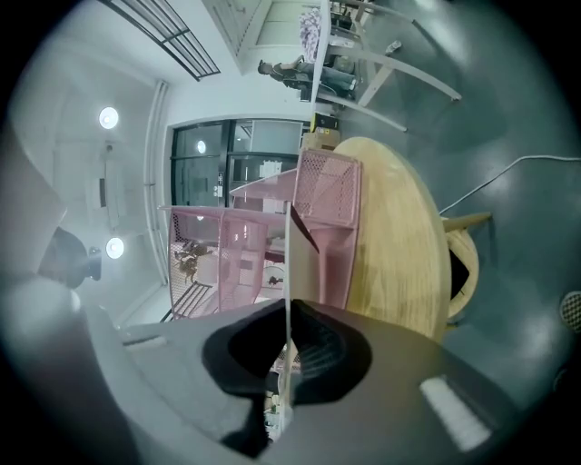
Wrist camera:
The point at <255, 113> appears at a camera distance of 2.5 meters.
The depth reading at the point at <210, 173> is 3.2 meters.
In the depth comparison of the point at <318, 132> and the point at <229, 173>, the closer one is the point at <318, 132>.
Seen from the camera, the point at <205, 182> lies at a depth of 3.3 meters.
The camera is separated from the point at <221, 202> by 3.3 meters.
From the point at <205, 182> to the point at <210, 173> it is 0.3 meters.
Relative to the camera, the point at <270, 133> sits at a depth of 2.9 meters.
